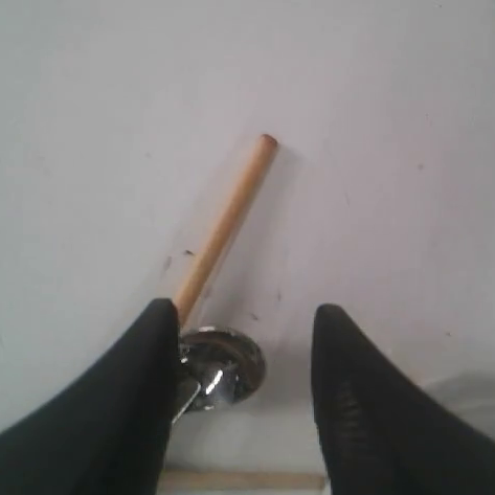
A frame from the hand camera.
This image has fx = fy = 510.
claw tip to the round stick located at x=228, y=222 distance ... 2.6 in.
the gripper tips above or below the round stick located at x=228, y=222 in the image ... Below.
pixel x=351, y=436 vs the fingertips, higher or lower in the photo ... Lower.
